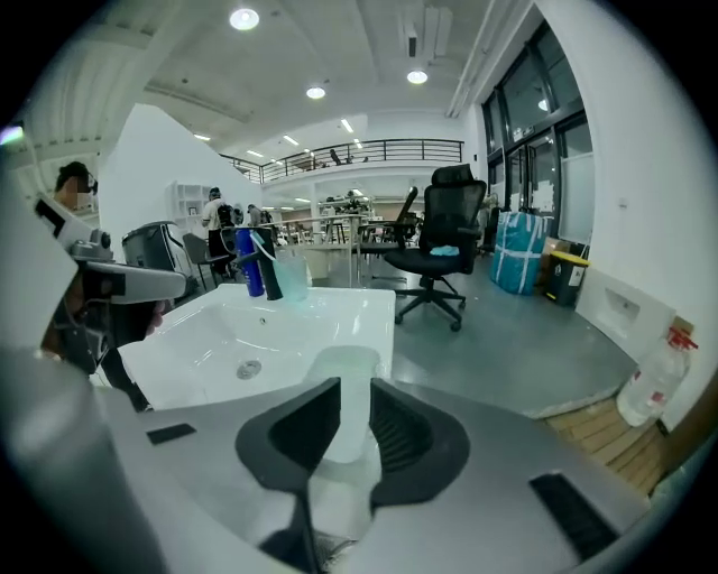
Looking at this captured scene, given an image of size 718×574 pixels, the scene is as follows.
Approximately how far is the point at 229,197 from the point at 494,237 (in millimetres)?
6297

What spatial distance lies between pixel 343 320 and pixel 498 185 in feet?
16.094

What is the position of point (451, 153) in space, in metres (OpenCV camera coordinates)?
(2.786, -4.266, 3.852)

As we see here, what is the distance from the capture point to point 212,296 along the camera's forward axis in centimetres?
43.5

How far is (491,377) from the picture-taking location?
65.8 centimetres

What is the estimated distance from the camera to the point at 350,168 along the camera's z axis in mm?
4387

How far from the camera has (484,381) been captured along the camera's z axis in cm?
64.4

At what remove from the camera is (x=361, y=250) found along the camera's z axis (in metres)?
1.488

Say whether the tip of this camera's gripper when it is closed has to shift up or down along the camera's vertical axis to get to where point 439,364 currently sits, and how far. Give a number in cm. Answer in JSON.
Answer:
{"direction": "down", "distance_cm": 30.9}

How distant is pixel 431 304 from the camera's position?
136.0cm

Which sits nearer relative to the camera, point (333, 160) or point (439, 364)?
point (439, 364)

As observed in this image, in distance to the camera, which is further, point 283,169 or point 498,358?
point 283,169

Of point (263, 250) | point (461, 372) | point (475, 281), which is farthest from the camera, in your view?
point (475, 281)

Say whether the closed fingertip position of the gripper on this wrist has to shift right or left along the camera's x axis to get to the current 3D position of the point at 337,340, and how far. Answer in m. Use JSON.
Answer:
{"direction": "left", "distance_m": 0.029}

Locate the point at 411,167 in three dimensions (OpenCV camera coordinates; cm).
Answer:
(152.8, -372.9, 418.6)

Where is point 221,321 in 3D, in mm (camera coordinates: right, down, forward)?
(-351, 69, 359)

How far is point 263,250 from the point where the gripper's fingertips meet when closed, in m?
0.340

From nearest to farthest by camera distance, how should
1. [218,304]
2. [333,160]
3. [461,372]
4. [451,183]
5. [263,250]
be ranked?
[263,250] → [218,304] → [461,372] → [451,183] → [333,160]

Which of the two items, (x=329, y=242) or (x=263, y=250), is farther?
(x=329, y=242)

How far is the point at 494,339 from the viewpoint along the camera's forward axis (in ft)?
2.960

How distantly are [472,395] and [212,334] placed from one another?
962 millimetres

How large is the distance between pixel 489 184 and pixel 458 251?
4.404 metres

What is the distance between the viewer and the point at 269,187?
191.02 inches

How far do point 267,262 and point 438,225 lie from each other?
1.244 metres

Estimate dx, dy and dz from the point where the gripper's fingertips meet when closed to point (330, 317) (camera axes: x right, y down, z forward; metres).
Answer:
(-0.050, -0.006, 0.224)

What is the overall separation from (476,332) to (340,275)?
175.8 cm

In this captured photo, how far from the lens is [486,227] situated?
11.695 feet
